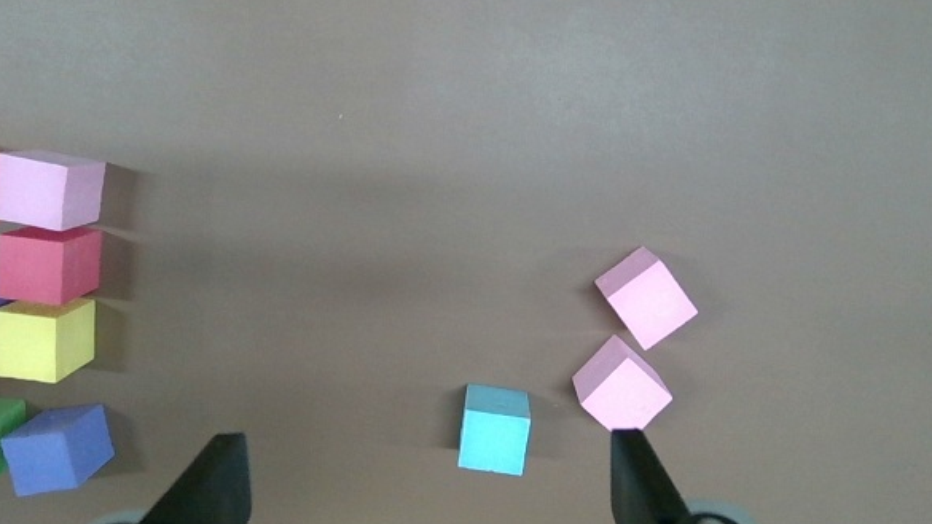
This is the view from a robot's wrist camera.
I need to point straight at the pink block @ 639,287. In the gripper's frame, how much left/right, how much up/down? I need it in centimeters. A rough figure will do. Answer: right by 16, down by 5
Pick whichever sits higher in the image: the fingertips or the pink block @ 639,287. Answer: the pink block @ 639,287
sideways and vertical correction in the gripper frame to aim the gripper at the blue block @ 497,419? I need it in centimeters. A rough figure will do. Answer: right by 4, down by 18
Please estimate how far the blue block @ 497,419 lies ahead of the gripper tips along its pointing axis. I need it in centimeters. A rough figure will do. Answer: 39
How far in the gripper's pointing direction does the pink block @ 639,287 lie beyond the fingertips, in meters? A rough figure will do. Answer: 0.38
